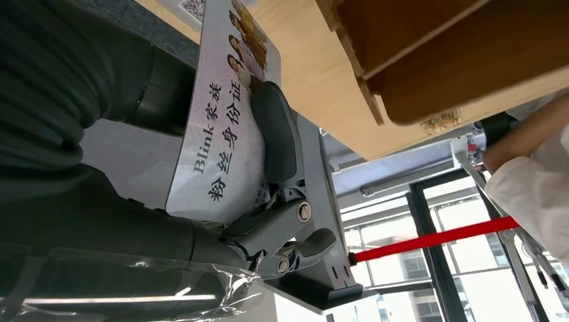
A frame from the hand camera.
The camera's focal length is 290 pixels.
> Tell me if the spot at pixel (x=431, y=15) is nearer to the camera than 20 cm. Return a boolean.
True
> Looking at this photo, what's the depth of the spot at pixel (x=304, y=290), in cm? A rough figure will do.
101 cm
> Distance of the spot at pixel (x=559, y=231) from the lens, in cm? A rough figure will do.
57 cm
